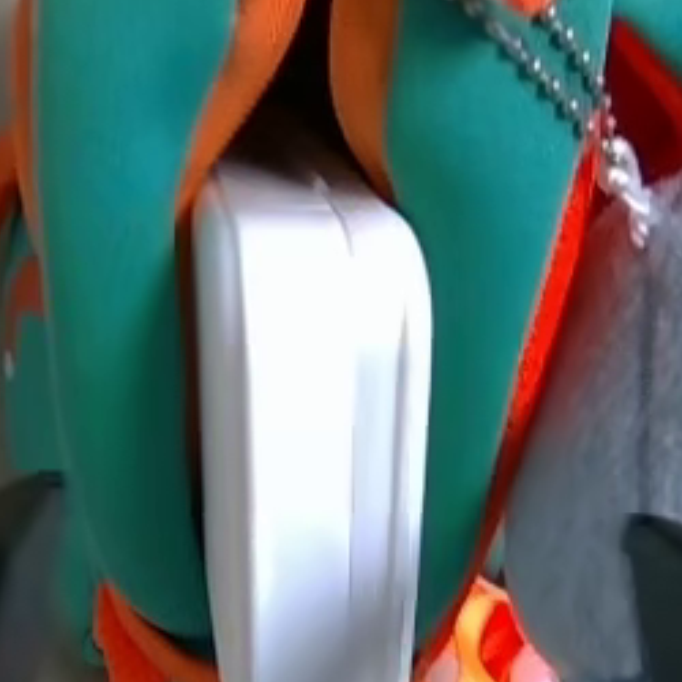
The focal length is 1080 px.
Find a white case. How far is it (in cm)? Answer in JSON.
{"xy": [315, 304], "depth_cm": 14.2}
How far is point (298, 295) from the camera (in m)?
0.142
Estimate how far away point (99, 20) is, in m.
0.133
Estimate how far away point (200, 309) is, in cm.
14.9
